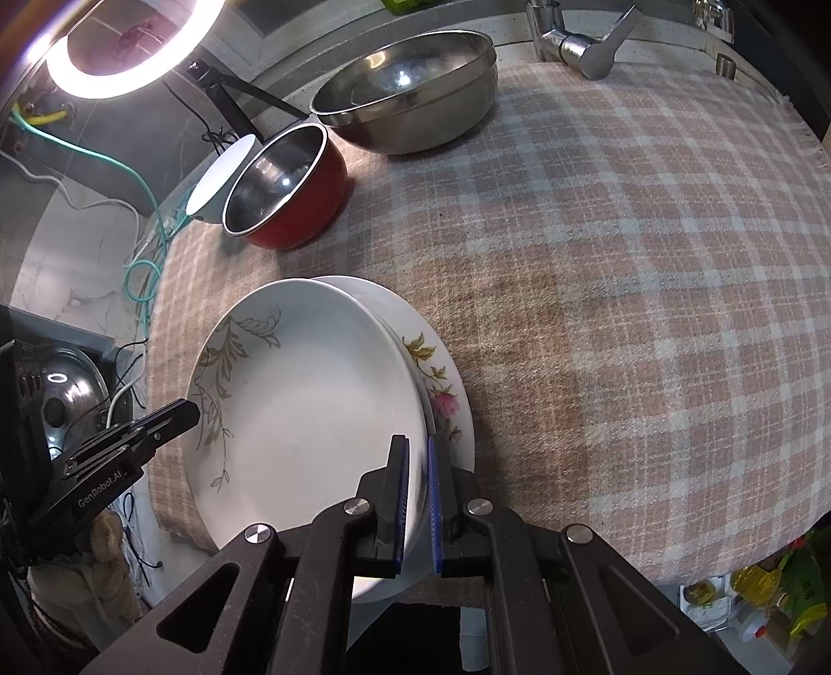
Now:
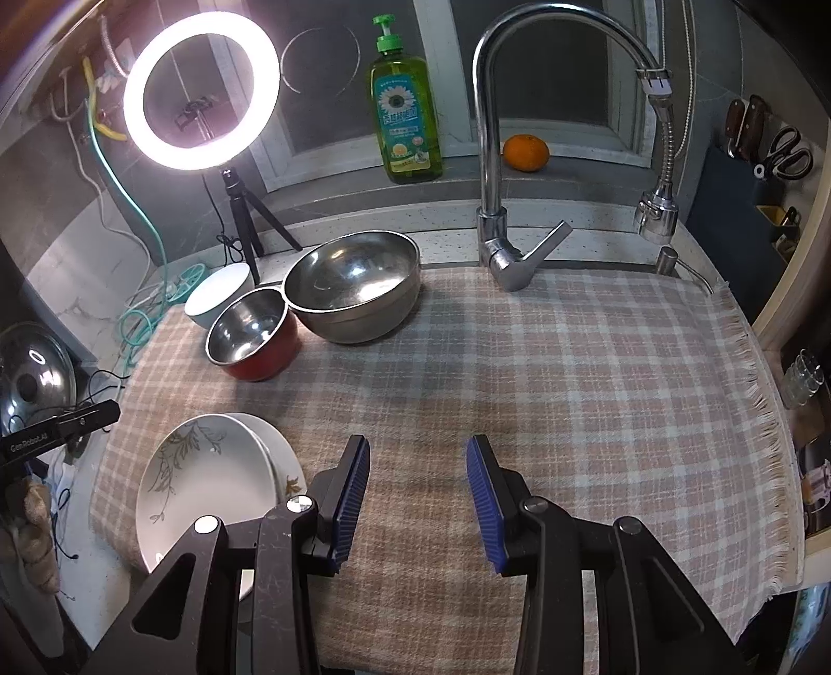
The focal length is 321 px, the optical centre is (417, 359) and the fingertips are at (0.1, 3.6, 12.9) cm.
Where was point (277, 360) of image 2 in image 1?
[328, 203]
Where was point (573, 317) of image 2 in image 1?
[672, 103]
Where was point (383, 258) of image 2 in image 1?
[434, 60]
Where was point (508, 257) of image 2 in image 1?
[581, 42]
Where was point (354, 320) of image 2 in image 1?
[429, 104]
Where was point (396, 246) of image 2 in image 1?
[447, 40]
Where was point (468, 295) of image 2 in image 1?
[547, 85]
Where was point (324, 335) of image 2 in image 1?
[386, 146]
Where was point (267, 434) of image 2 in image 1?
[351, 286]
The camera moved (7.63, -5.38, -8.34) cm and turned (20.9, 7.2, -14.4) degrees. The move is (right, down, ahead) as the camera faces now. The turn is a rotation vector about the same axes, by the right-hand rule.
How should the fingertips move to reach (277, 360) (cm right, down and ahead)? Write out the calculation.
Same point in image 1: (328, 203)
Lens distortion: too large to triangulate
Depth ≈ 31.4 cm
Right of the camera ≈ -14.6 cm
Down from the camera ≈ 0.1 cm
Offset = (right, down, depth) − fingertips = (-14.6, 0.1, 31.4) − (0.1, 3.6, 12.9) = (-14.7, -3.5, 18.5) cm
Would the fingertips close on that exact spot? no
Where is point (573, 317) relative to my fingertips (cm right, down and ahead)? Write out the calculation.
Same point in image 1: (672, 103)
Lens distortion: too large to triangulate
Depth ≈ 31.5 cm
Right of the camera ≈ 16.9 cm
Down from the camera ≈ -4.5 cm
Offset = (right, down, depth) − fingertips = (16.9, -4.5, 31.5) − (0.1, 3.6, 12.9) = (16.8, -8.1, 18.6) cm
Would the fingertips close on that exact spot? no
